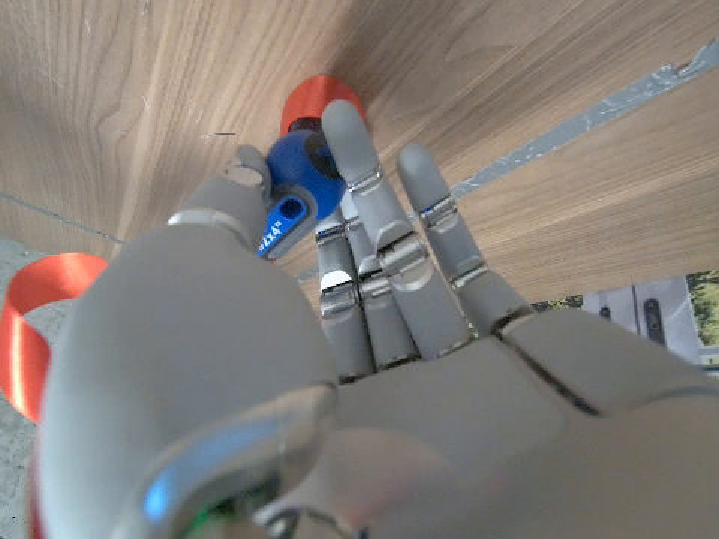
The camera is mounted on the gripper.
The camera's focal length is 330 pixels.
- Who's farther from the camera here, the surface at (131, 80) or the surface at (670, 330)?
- The surface at (670, 330)
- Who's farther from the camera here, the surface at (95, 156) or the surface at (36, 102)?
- The surface at (95, 156)
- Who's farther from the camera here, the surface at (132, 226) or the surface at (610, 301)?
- The surface at (132, 226)
